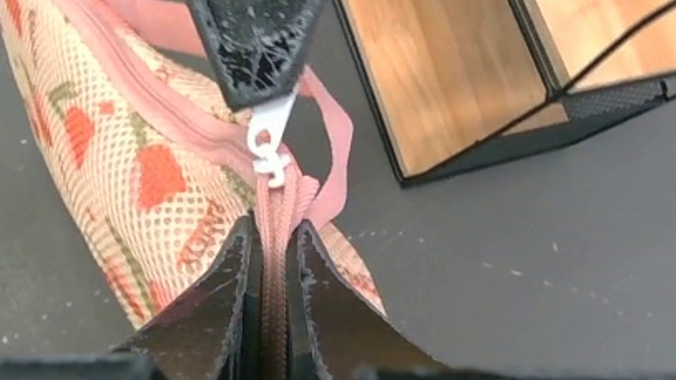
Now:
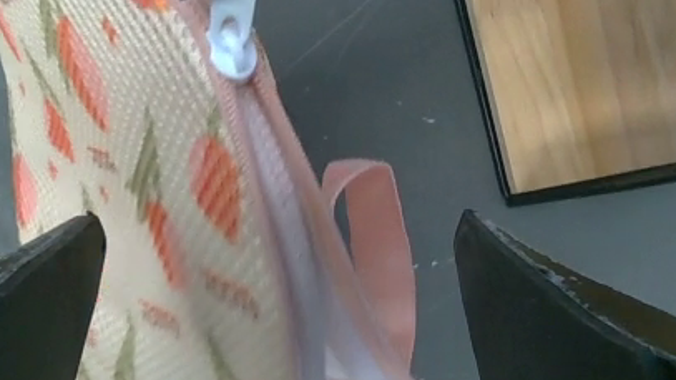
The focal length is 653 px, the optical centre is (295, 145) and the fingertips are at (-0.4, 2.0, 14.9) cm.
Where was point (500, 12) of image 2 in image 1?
[380, 38]
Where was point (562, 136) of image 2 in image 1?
[437, 129]
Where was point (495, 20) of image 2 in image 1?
[377, 44]
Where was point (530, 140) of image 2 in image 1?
[414, 133]
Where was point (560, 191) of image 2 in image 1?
[441, 170]
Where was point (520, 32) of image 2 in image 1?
[397, 52]
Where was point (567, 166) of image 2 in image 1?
[443, 149]
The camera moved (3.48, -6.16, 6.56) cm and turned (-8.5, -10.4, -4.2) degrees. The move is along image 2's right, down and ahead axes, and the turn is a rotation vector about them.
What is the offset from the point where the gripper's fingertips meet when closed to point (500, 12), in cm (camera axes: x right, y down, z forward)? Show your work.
Match in image 1: (380, 38)
Lens distortion: small
Without the rotation = (380, 38) rotated by (8.5, 10.4, 4.2) degrees = (523, -60)
Parallax in y = -60 − 12 = -72 px
Pixels from centre = -60 − 145 = -205 px
Depth = (focal length × move down − pixels from centre × move ahead) / parallax = (653 × (-6.16) − (-205) × 6.56) / (-72) = (-4022.48 − (-1344.8)) / (-72) = -2677.68 / (-72) = 37.2 cm
Right of the camera = (x − centre x) × depth / focal length = (500 − 295) × 37.2 / 653 = 11.7 cm
Down from the camera = (y − centre y) × depth / focal length = (12 − 145) × 37.2 / 653 = -7.6 cm
Offset = (right, down, depth) − fingertips = (11.7, -7.6, 37.2) − (-0.4, 2.0, 14.9) = (12.1, -9.6, 22.3) cm
Would closing now pinch that exact spot? no
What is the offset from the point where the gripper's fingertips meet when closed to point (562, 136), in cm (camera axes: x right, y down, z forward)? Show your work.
Match in image 1: (437, 129)
Lens distortion: small
Without the rotation = (437, 129) rotated by (8.5, 10.4, 4.2) degrees = (575, 43)
Parallax in y = 43 − 136 = -93 px
Pixels from centre = 43 − 145 = -102 px
Depth = (focal length × move down − pixels from centre × move ahead) / parallax = (653 × (-6.16) − (-102) × 6.56) / (-93) = (-4022.48 − (-669.12)) / (-93) = -3353.36 / (-93) = 36.1 cm
Right of the camera = (x − centre x) × depth / focal length = (562 − 295) × 36.1 / 653 = 14.8 cm
Down from the camera = (y − centre y) × depth / focal length = (136 − 145) × 36.1 / 653 = -0.5 cm
Offset = (right, down, depth) − fingertips = (14.8, -0.5, 36.1) − (-0.4, 2.0, 14.9) = (15.2, -2.5, 21.2) cm
Would closing now pinch that exact spot? no
